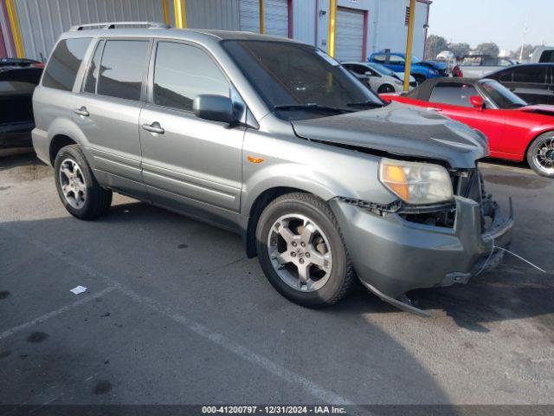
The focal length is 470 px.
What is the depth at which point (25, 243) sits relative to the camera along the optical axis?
14.3ft

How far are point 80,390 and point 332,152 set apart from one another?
196 cm

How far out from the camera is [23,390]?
247 cm

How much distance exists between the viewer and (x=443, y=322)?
3.13m

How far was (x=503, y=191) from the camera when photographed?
20.3 feet

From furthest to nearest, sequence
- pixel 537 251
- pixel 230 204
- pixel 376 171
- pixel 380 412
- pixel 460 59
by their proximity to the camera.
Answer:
pixel 460 59
pixel 537 251
pixel 230 204
pixel 376 171
pixel 380 412

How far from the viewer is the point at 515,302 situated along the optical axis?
3400 millimetres

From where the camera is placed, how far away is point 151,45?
3.96 m

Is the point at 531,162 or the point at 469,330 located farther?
the point at 531,162

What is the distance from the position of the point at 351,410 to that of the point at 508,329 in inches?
53.9

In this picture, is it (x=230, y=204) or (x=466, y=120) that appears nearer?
(x=230, y=204)

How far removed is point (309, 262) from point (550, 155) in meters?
5.48

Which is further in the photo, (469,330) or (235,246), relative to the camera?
(235,246)

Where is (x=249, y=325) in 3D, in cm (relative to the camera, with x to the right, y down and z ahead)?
(-18, 77, 306)

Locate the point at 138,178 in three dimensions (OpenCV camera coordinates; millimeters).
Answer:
(-1231, -258, 4152)

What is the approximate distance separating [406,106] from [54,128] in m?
3.50

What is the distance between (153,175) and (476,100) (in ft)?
17.6

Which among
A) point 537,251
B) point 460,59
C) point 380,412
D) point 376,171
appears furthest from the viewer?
point 460,59

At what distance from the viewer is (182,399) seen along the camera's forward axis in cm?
240

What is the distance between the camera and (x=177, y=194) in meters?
3.90

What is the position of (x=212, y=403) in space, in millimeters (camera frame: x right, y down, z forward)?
(-329, 997, 2379)

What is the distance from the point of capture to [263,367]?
265cm

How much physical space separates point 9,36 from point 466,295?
42.7 ft
